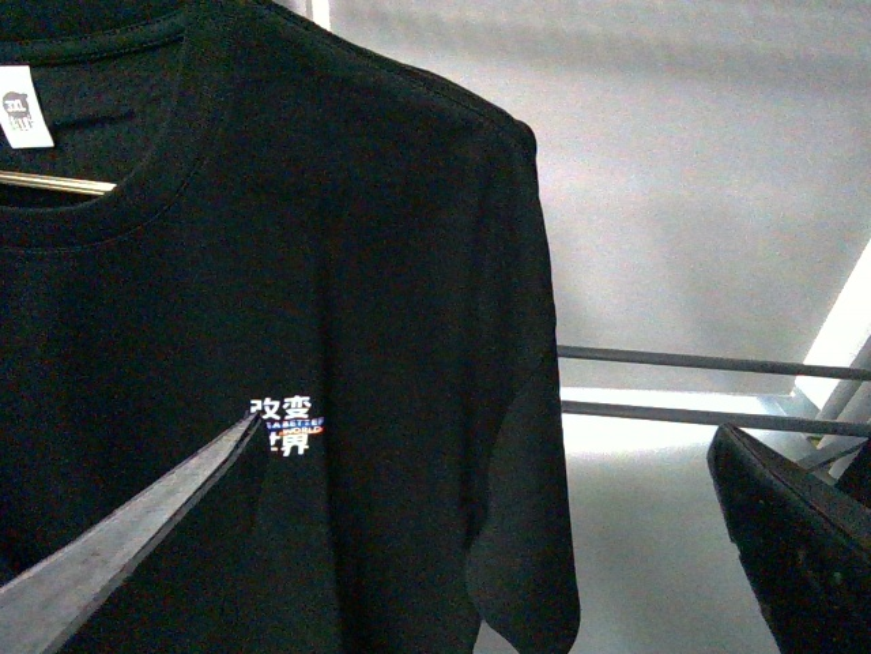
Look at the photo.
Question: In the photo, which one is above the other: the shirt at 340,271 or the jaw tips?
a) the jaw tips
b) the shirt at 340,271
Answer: b) the shirt at 340,271

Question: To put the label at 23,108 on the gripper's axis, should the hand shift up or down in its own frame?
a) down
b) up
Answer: b) up

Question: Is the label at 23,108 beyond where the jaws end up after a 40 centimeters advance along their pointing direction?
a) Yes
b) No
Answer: b) No

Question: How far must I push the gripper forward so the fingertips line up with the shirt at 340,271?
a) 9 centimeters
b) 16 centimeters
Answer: b) 16 centimeters

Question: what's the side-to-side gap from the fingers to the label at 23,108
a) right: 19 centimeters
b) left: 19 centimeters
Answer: b) left: 19 centimeters

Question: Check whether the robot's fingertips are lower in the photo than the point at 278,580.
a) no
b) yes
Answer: a) no

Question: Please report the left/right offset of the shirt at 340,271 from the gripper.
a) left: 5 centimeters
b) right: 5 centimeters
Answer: a) left: 5 centimeters

